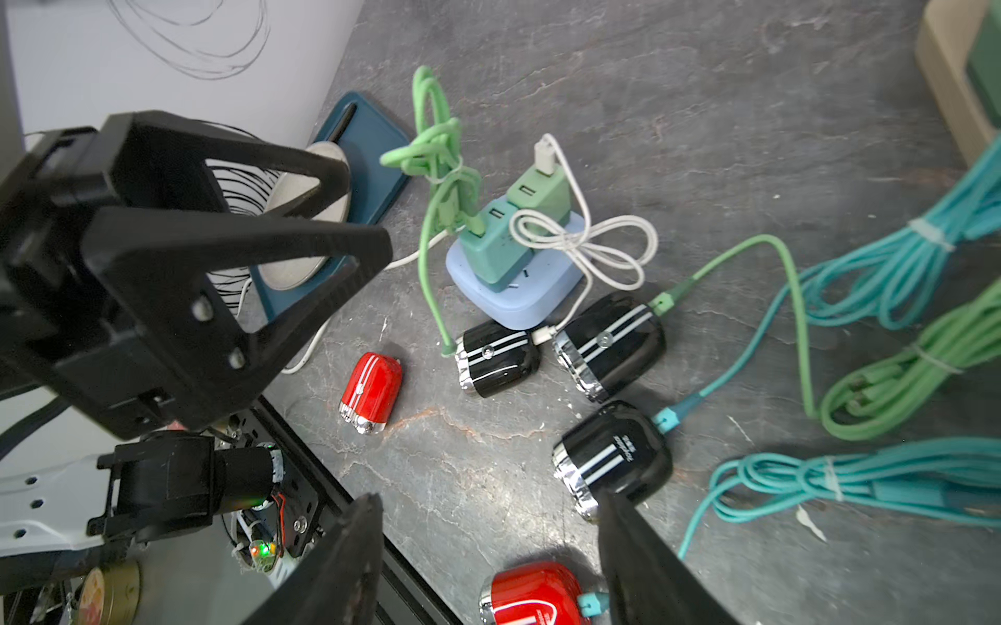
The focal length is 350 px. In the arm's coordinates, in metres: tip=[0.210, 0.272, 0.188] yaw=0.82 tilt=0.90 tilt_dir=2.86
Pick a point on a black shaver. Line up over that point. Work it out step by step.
Black shaver: at (611, 460)
Going straight down, the gripper lands at: (611, 466)
Error right in the image ≈ 0.001 m
Error up in the image ≈ 0.004 m
Image right, in the arm's axes = (cos(yaw), sin(yaw)) = (cos(0.82), sin(0.82)) = (0.682, 0.731)
Image up, in the arm's axes = (-sin(yaw), cos(yaw)) = (-0.731, 0.682)
Move = error right · image right + error up · image up = 0.001 · (0.682, 0.731) + 0.004 · (-0.731, 0.682) = (-0.002, 0.003) m
Goal = tip + move = (0.210, 0.272) + (-0.002, 0.003) = (0.208, 0.275) m
Distance to move = √((-0.002)² + 0.003²) = 0.004 m
Lined up before the move (within 0.02 m)? 0.004 < 0.02, so yes
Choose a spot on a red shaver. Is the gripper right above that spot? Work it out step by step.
Red shaver: at (533, 595)
Going straight down, the gripper lands at: (611, 466)
Error right in the image ≈ -0.056 m
Error up in the image ≈ -0.074 m
Image right, in the arm's axes = (cos(yaw), sin(yaw)) = (cos(0.82), sin(0.82)) = (0.682, 0.731)
Image up, in the arm's axes = (-sin(yaw), cos(yaw)) = (-0.731, 0.682)
Move = error right · image right + error up · image up = -0.056 · (0.682, 0.731) + (-0.074) · (-0.731, 0.682) = (0.016, -0.091) m
Goal = tip + move = (0.210, 0.272) + (0.016, -0.091) = (0.226, 0.181) m
Distance to move = √(0.016² + (-0.091)²) = 0.092 m
Lined up (within 0.02 m)? 0.092 ≥ 0.02, so no
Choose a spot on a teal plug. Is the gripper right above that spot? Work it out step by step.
Teal plug: at (593, 600)
Going straight down, the gripper lands at: (611, 466)
Error right in the image ≈ -0.022 m
Error up in the image ≈ -0.075 m
Image right, in the arm's axes = (cos(yaw), sin(yaw)) = (cos(0.82), sin(0.82)) = (0.682, 0.731)
Image up, in the arm's axes = (-sin(yaw), cos(yaw)) = (-0.731, 0.682)
Move = error right · image right + error up · image up = -0.022 · (0.682, 0.731) + (-0.075) · (-0.731, 0.682) = (0.040, -0.067) m
Goal = tip + move = (0.210, 0.272) + (0.040, -0.067) = (0.250, 0.205) m
Distance to move = √(0.040² + (-0.067)²) = 0.078 m
Lined up (within 0.02 m)? 0.078 ≥ 0.02, so no
